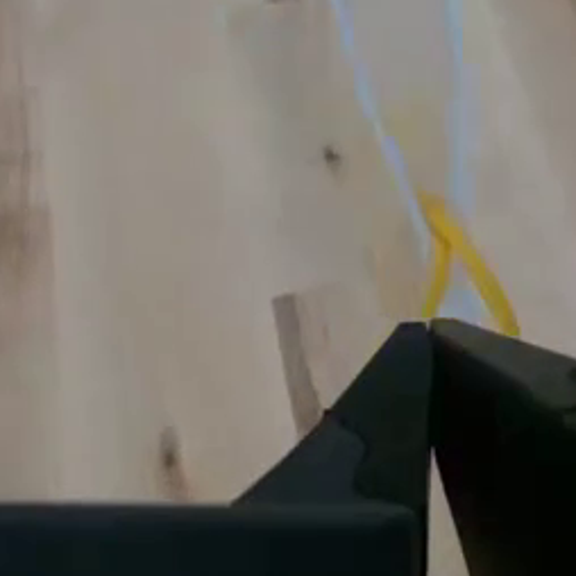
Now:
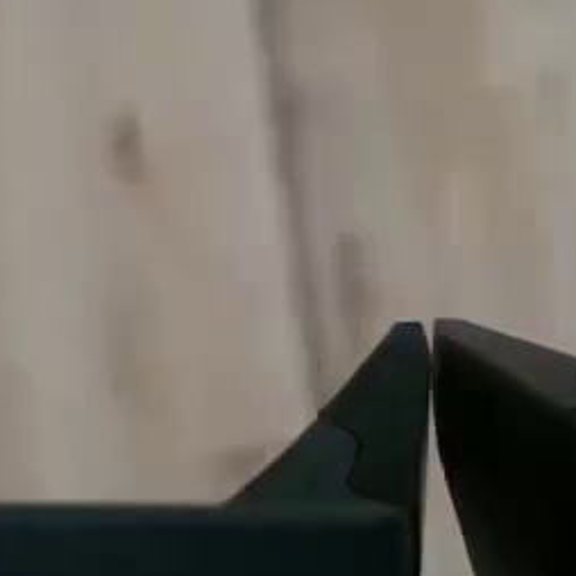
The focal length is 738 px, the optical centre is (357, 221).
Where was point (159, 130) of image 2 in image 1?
[218, 427]
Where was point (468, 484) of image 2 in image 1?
on the gripper
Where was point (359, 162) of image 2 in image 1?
hidden
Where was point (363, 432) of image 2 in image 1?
on the gripper
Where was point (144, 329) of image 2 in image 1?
out of view
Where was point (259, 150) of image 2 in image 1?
hidden
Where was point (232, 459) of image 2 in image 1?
out of view
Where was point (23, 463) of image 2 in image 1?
out of view
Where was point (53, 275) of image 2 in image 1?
out of view
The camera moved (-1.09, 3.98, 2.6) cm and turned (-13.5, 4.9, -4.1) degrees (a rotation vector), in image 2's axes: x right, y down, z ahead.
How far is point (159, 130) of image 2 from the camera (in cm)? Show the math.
In image 1: (218, 427)
Lens distortion: small
With the camera's turn undone = (218, 427) rotated by (13.5, -4.9, 4.1) degrees = (149, 238)
Disparity in y = 238 − 130 = 108 px
Pixels from centre = 238 − 221 = 17 px
Depth = (focal length × move down − pixels from centre × move ahead) / disparity = (738 × 3.98 − 17 × 2.6) / 108 = (2937.24 − 44.2) / 108 = 2893.04 / 108 = 26.8 cm
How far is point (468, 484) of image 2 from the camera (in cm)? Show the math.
In image 1: it moves with the camera, so can't triangulate
Estimated depth ≈ 7.5 cm
